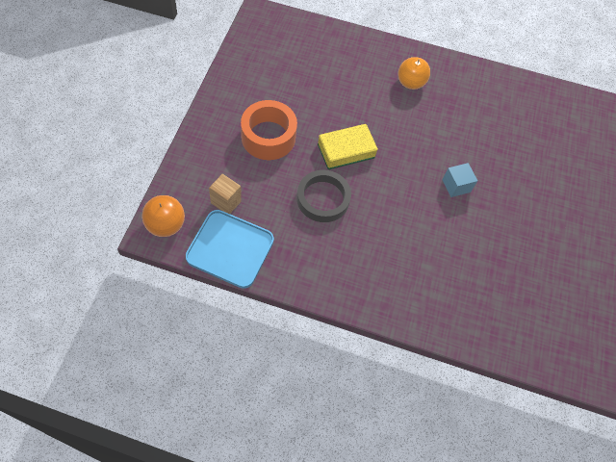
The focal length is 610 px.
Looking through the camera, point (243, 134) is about 115.1 cm away.
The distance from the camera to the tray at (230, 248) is 107.9 cm.
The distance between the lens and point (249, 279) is 105.6 cm.
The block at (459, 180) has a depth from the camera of 113.8 cm.
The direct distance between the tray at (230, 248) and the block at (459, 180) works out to 44.0 cm.
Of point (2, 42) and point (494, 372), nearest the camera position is point (494, 372).
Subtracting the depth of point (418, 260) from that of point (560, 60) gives 110.6 cm.
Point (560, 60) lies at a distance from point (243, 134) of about 152.7 cm.
